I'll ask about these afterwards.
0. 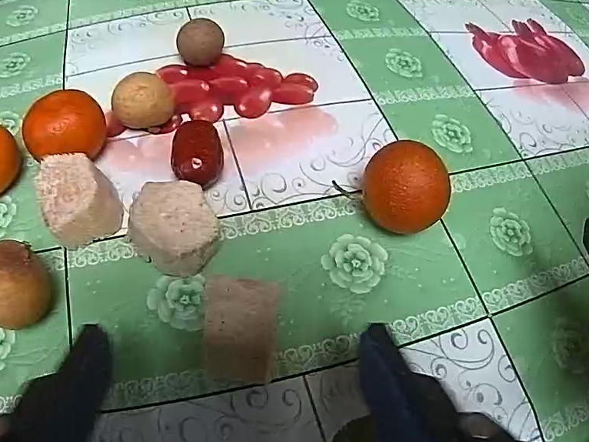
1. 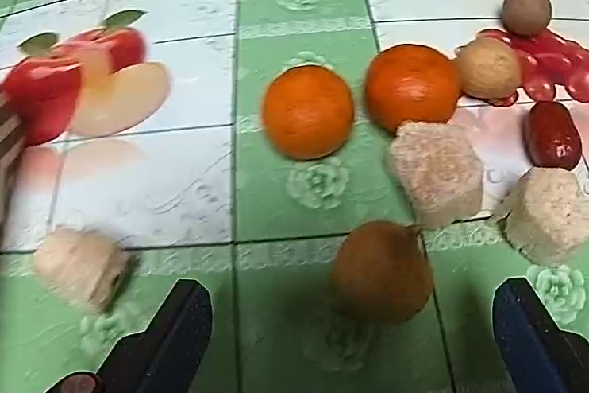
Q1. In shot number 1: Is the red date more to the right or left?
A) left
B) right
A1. B

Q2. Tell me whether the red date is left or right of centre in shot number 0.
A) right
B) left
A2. B

